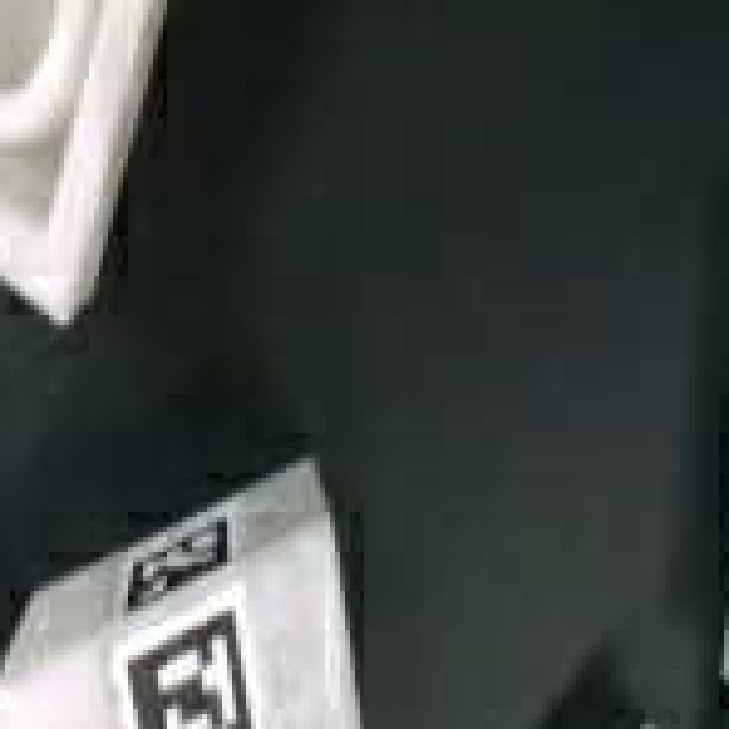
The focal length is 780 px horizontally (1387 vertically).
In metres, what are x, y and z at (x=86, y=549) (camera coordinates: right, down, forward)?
(-0.060, 0.022, 0.167)

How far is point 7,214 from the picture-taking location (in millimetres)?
128

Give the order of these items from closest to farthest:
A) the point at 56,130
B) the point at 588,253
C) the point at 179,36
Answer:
the point at 56,130 < the point at 179,36 < the point at 588,253

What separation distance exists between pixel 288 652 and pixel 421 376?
0.051 m

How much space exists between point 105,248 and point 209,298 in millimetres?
22

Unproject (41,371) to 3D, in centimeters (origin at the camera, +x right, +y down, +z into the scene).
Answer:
(-6.7, 0.1, 16.2)

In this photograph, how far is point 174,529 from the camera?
169 millimetres

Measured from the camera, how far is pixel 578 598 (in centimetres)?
19.0

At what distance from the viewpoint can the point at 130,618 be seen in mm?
145

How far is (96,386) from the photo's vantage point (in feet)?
0.541

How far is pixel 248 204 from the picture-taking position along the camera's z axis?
16.8cm

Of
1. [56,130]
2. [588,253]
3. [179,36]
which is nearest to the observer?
[56,130]

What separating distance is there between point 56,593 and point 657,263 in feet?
0.468

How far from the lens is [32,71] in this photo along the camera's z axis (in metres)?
0.155

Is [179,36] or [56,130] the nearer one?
[56,130]

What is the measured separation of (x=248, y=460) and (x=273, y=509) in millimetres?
17

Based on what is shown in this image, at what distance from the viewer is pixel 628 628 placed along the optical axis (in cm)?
19.4

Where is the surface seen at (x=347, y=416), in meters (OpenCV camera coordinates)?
(-0.004, 0.007, 0.176)

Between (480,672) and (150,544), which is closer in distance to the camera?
(150,544)

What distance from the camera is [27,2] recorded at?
0.154 meters

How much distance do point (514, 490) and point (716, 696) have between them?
66 millimetres

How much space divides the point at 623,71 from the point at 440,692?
0.092m

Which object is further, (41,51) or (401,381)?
(401,381)
